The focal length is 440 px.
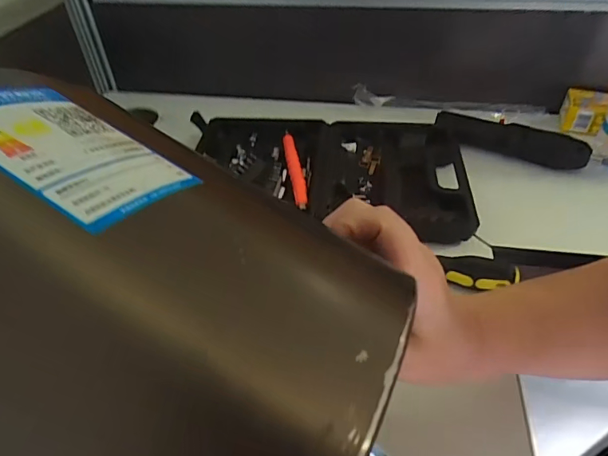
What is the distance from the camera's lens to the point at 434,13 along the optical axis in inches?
23.98

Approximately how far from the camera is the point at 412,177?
525 millimetres

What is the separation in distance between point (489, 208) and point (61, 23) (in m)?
0.694

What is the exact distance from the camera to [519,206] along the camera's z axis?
1.941ft

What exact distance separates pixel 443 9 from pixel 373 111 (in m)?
0.170

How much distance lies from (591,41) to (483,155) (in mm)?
220

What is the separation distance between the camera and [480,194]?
1.938 feet

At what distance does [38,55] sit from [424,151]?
0.630m

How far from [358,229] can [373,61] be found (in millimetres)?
582

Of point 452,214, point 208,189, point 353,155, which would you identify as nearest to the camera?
point 208,189

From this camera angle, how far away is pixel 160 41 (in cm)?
73.4

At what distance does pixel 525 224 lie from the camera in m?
0.600

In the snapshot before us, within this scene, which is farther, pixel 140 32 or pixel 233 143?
pixel 140 32

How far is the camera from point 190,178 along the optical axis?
140 mm

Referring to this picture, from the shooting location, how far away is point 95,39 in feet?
2.387

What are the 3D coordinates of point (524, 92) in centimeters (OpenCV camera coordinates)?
(33.2, -20.3, 66.5)

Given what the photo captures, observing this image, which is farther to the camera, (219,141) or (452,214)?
(219,141)

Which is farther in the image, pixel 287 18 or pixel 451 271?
pixel 287 18

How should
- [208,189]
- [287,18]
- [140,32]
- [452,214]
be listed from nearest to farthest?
1. [208,189]
2. [452,214]
3. [287,18]
4. [140,32]

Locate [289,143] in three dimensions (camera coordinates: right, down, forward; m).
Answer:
(-0.019, -0.112, 0.582)

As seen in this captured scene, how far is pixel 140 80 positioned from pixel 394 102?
1.524ft

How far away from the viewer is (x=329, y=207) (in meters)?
0.488

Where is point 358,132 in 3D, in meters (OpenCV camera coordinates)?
(0.076, -0.133, 0.616)
